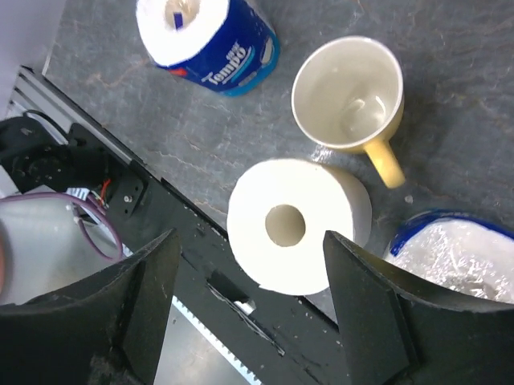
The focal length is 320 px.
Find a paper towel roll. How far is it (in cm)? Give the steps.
Location: (286, 200)
Edges: (280, 291), (313, 163)
Size in the image = sqrt((313 - 280)**2 + (291 - 163)**2) = 132 px
Physical size ~ 10.6 cm
Distance from the camera = focal length * physical size / size in the image = 320 * 10.6 / 132 = 25.7 cm
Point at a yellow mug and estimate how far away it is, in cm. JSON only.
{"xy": [347, 96], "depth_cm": 31.3}
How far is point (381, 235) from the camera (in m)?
0.31
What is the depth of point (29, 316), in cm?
5.0
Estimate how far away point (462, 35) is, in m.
0.28
